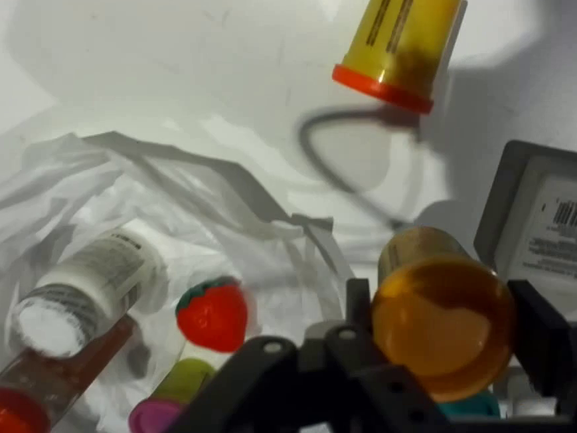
Q: Which of the white bottle located at (87, 291) or the red lid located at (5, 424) sits with a smaller gap to the image's lower border?
A: the red lid
Q: Rotate the picture 90 degrees anticlockwise: which edge, bottom or top, is the white bottle located at (87, 291) now closer to?
A: bottom
